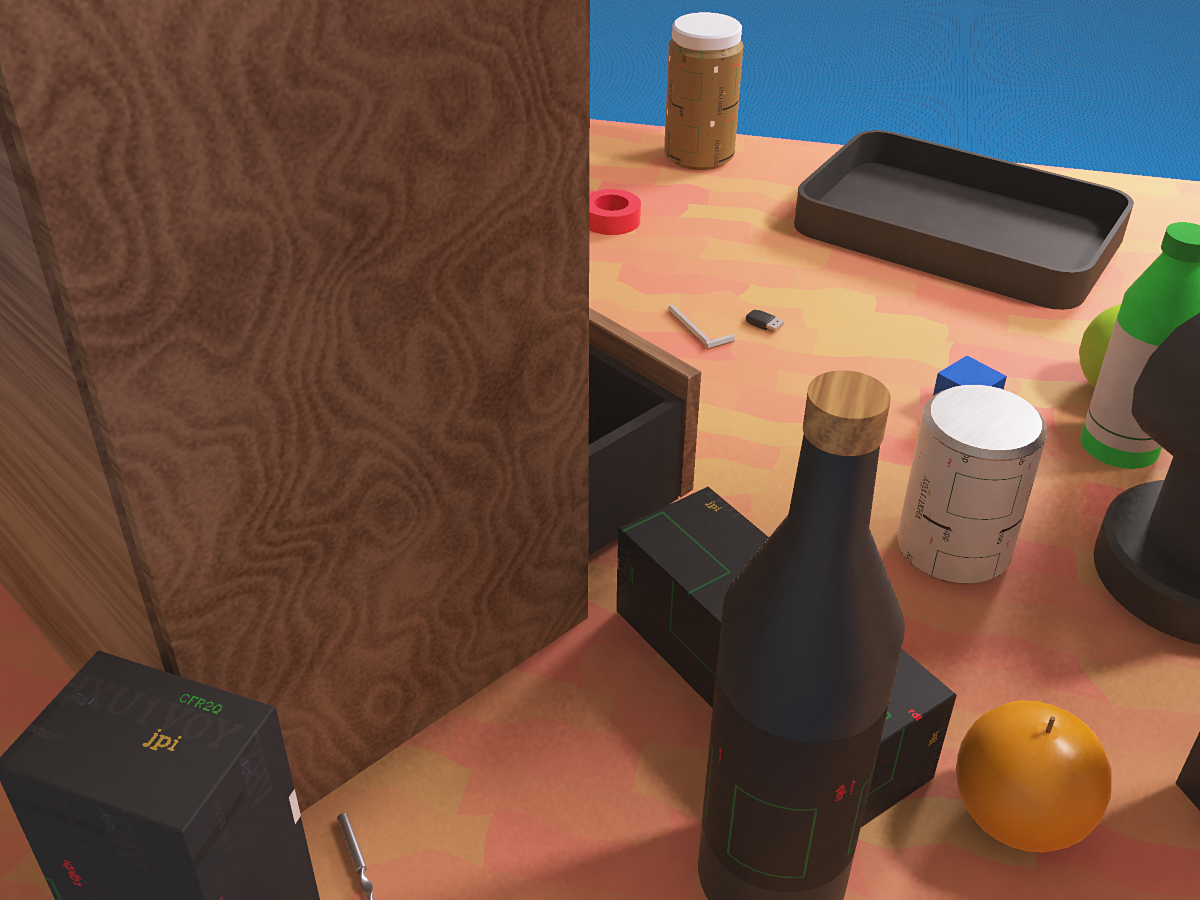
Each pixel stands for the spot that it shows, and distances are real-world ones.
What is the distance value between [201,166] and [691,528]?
1.254ft

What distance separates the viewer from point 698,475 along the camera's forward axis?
2.937 ft

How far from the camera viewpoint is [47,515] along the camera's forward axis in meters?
0.61

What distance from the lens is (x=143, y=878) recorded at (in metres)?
0.51

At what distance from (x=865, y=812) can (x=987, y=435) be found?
238 mm

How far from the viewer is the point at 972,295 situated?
108.8 centimetres

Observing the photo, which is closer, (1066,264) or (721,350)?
(721,350)

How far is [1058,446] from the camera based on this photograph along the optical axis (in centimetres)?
92.5

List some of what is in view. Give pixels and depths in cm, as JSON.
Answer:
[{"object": "plug", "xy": [764, 320], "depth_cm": 104.0}, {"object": "tray", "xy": [968, 214], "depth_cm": 119.7}]

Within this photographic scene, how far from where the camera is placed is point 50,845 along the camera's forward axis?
52.5 cm

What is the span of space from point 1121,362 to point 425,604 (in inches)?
20.13

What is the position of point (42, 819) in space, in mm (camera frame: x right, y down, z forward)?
(-226, 150, 513)

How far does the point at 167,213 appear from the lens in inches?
17.83

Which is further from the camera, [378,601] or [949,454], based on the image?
[949,454]

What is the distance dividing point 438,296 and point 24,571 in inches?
12.99

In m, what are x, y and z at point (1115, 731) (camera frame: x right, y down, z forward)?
(0.293, 0.160, 0.720)

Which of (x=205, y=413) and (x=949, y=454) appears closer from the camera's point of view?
(x=205, y=413)

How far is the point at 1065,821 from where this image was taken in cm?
61.7
